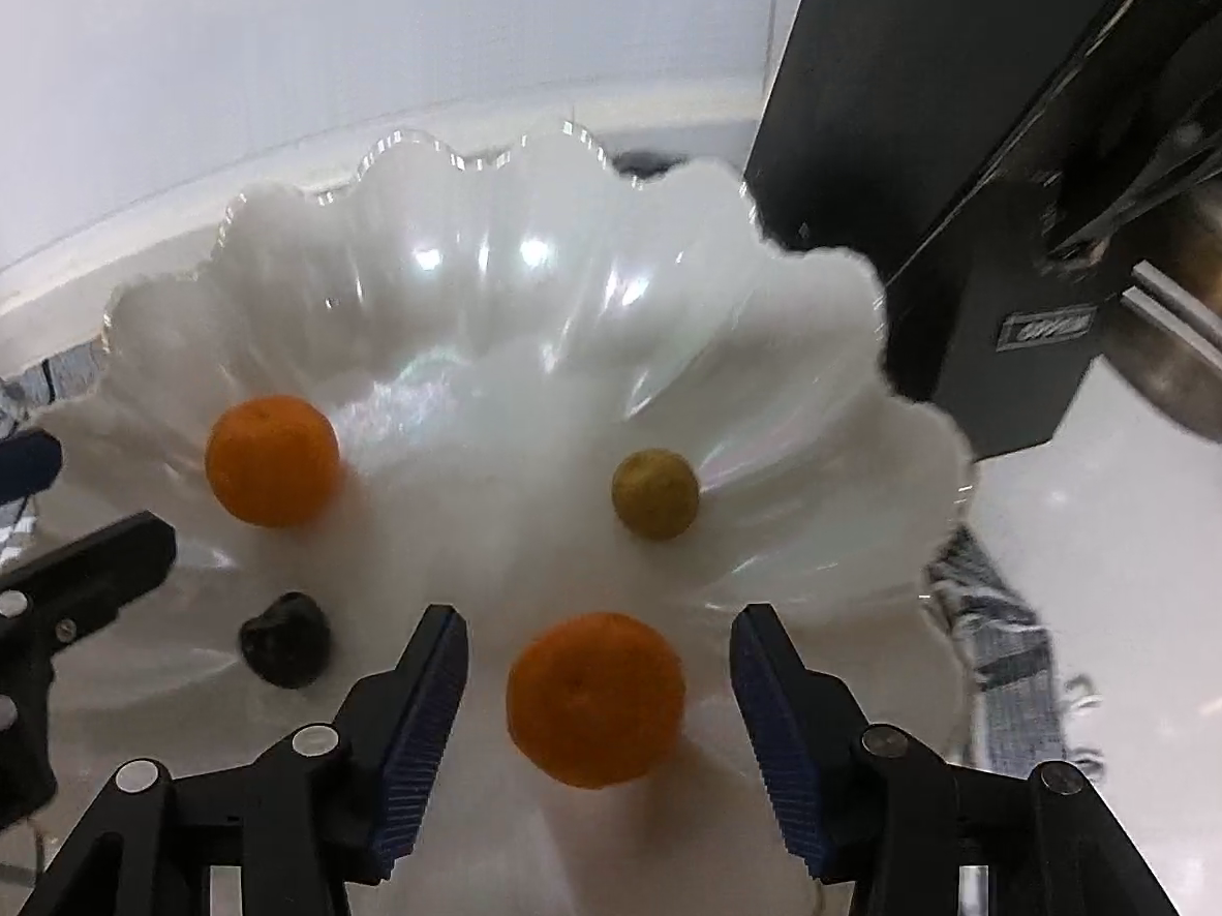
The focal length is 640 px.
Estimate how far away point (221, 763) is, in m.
0.152
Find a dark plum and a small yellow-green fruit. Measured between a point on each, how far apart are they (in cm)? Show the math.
Dark plum: pixel (286, 639), depth ≈ 16.3 cm
Small yellow-green fruit: pixel (654, 494), depth ≈ 18.3 cm
Offset in the image plane ≈ 11.5 cm
Depth offset = 18.3 − 16.3 = 2.0 cm
Total distance = √(offset in the image plane² + depth offset²) = √(11.5² + 2.0²) = 11.7 cm
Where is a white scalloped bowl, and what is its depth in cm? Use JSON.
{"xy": [486, 232], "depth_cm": 22.9}
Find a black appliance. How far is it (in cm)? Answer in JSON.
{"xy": [983, 97], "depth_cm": 10.8}
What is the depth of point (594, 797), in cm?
15.7
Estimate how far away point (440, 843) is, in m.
0.151
